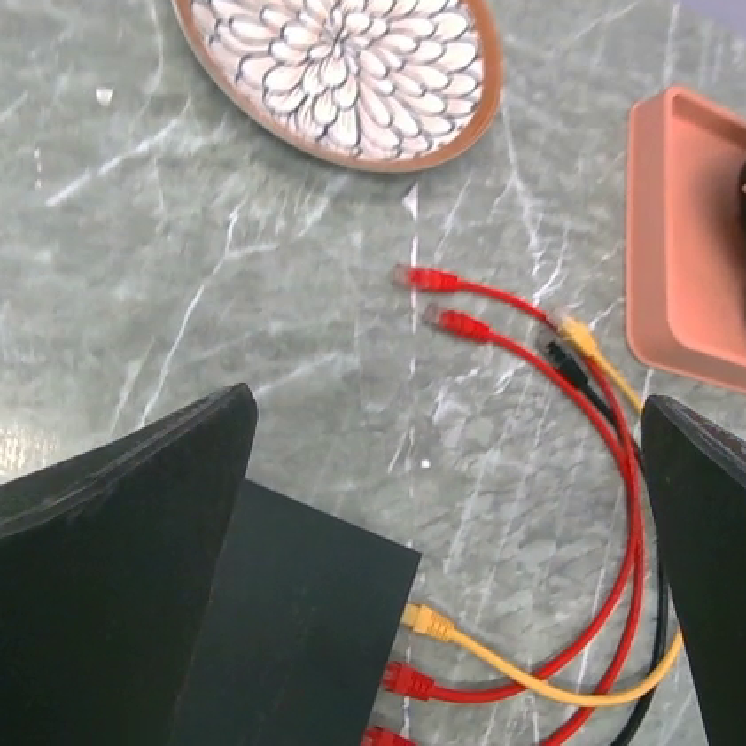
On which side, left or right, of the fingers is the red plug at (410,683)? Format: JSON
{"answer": "left"}

